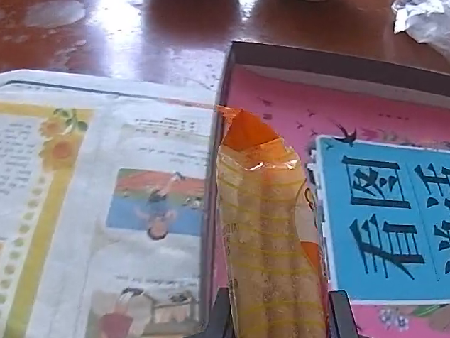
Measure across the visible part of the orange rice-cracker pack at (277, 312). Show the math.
Physical span: about 2.2 cm
Opposite edges: (232, 314), (325, 310)
Span in pixels = sqrt((325 - 232)^2 + (314 - 310)^2) = 93 px
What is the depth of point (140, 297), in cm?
19.5
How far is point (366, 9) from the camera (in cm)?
46.0
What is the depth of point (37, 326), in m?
0.171
